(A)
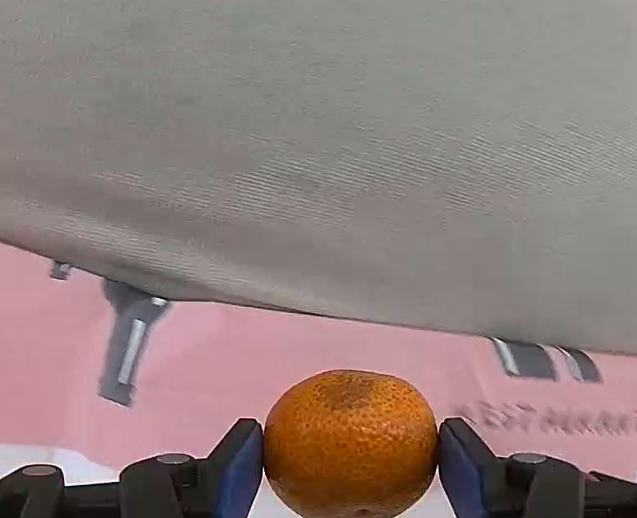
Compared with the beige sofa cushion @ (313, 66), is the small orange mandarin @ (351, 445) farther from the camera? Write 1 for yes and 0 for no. 0
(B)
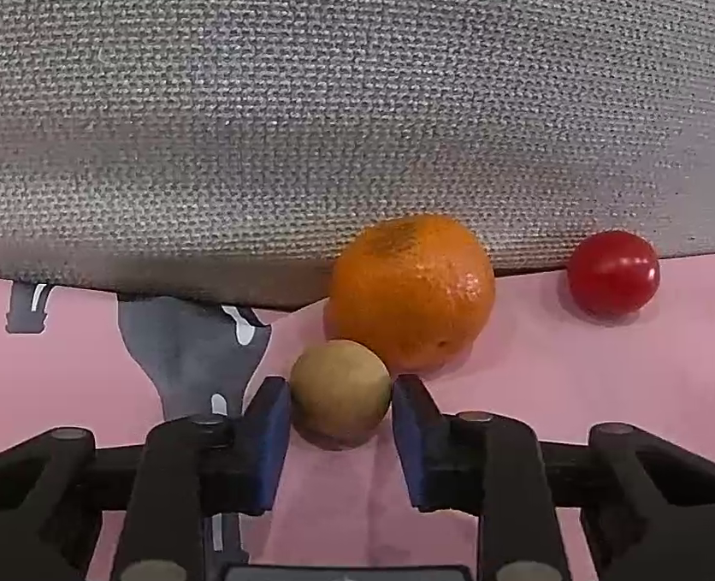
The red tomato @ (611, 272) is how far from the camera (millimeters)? 203 mm
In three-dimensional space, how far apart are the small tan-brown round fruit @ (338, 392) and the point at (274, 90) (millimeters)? 77 mm
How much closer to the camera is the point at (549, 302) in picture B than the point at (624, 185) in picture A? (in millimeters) 158 mm
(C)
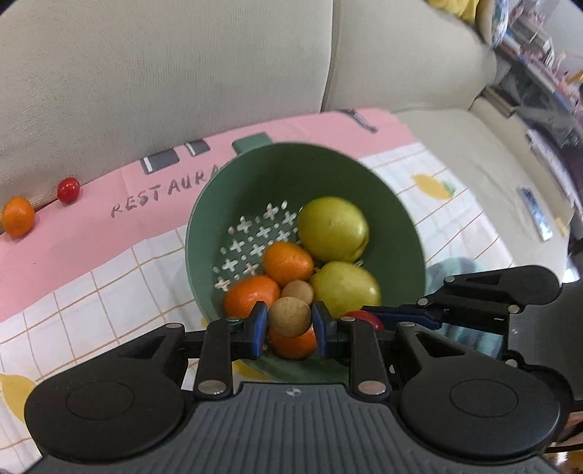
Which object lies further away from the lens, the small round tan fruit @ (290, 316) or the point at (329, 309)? the point at (329, 309)
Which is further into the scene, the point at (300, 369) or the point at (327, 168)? the point at (327, 168)
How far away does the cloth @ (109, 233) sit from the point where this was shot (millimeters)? 219 mm
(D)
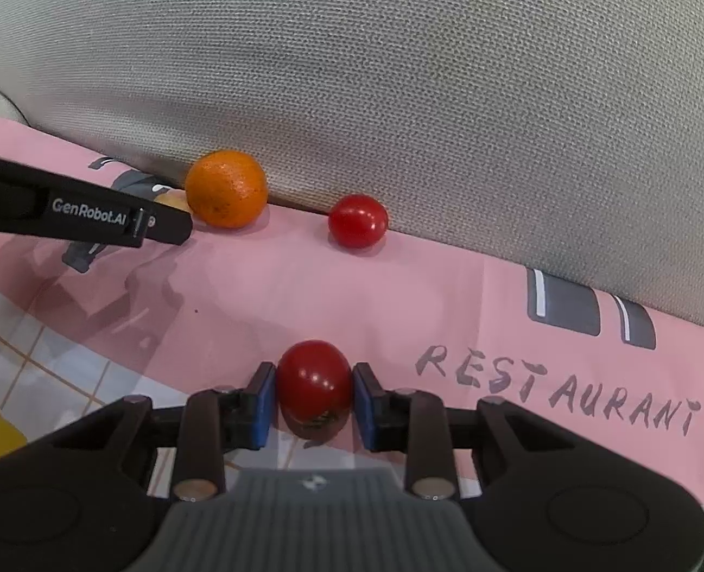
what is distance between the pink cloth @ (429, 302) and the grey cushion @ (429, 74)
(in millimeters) 109 mm
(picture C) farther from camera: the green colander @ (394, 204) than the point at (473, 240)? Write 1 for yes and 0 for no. 0
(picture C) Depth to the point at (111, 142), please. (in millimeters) 243 mm
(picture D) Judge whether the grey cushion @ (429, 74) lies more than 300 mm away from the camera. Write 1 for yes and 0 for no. 0
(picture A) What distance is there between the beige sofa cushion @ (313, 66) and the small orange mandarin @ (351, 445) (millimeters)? 240 mm
